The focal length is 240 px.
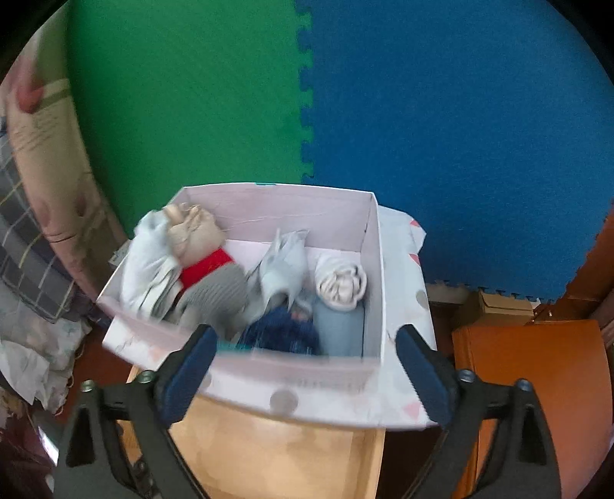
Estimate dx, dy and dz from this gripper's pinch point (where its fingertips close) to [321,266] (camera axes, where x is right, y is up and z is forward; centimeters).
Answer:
(2.8, 3.1, 22.8)

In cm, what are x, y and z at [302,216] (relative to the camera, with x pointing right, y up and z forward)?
(-0.1, 7.2, 36.3)

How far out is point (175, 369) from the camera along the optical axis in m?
0.071

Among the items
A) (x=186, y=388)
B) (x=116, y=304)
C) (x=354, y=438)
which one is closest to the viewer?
(x=186, y=388)

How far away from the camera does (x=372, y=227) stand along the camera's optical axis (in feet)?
1.016

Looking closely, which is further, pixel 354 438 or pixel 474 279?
pixel 474 279

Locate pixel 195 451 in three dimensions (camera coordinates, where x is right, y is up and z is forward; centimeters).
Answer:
(-18.3, -32.3, 27.9)

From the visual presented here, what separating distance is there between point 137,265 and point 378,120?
452 millimetres

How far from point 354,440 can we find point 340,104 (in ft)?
1.921

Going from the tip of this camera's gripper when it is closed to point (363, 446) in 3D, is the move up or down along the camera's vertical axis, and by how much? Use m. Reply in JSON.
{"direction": "down", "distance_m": 0.247}

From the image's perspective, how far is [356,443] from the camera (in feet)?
0.953

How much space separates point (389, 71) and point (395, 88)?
35 mm

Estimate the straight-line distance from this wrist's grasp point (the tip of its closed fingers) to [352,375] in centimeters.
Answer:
10.9

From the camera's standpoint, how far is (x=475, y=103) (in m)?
0.282

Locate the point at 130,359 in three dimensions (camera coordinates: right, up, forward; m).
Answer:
(-0.250, -0.141, 0.256)

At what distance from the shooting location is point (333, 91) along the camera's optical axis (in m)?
0.353

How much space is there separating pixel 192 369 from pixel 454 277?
2.344ft

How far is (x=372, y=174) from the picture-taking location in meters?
0.460

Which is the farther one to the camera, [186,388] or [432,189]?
[432,189]

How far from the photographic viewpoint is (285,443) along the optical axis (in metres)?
0.298

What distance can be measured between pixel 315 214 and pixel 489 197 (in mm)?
429

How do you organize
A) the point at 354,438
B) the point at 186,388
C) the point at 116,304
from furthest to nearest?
the point at 354,438 > the point at 116,304 > the point at 186,388

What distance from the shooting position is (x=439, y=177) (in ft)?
1.386

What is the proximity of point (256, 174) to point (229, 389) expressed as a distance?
44.1 centimetres

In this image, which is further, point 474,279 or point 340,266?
point 474,279

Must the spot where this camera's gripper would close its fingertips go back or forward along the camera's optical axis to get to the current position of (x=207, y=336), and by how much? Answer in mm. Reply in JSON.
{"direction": "back", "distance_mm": 34}

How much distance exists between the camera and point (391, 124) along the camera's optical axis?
0.374m
